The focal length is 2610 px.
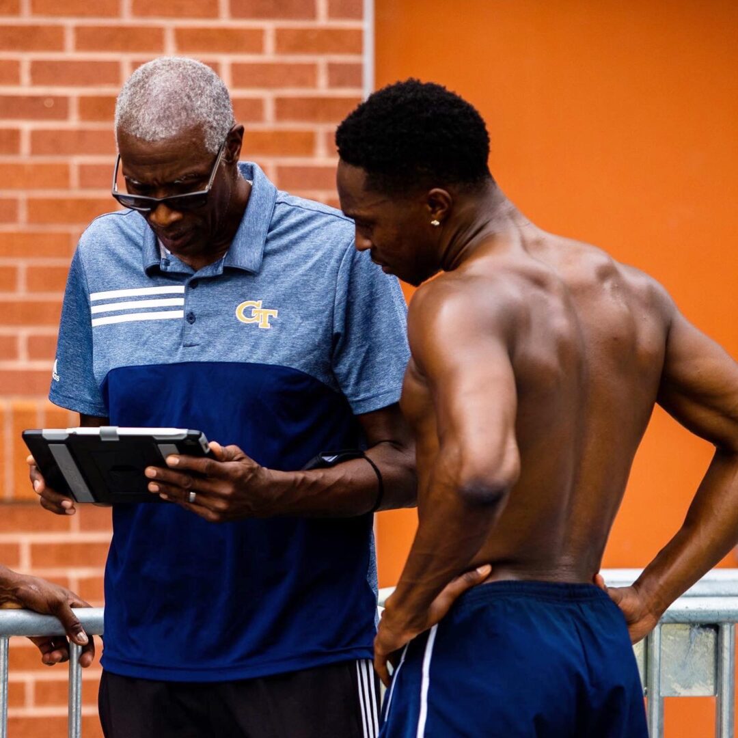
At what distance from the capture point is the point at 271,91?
8852mm

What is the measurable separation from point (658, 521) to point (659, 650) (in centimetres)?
338

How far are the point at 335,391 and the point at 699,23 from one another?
4.28 meters

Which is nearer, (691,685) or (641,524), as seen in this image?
(691,685)

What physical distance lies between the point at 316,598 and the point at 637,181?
4.31 metres

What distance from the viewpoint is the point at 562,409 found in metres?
4.84

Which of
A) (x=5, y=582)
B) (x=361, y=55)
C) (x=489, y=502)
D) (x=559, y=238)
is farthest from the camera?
(x=361, y=55)

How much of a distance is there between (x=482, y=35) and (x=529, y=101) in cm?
30

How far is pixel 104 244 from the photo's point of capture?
6223 mm

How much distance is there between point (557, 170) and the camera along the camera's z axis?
9703 millimetres

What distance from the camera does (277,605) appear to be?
18.7ft

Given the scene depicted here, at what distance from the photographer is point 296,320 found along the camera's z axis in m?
5.83

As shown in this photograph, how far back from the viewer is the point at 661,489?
32.4ft

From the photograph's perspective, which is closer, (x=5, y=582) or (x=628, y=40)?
(x=5, y=582)

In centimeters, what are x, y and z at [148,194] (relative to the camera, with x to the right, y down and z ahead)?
(-49, -39, 576)

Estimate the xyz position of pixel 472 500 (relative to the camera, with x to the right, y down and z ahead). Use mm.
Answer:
(178, 226, 4488)

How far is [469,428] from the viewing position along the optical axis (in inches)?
174

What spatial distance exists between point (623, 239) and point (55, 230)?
2222mm

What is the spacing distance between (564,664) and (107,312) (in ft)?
5.56

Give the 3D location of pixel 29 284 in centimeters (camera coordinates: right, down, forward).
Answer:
(-115, -29, 884)

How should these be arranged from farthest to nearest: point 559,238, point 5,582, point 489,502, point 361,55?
point 361,55 > point 5,582 > point 559,238 > point 489,502

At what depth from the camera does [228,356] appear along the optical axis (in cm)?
579

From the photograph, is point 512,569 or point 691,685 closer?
point 512,569
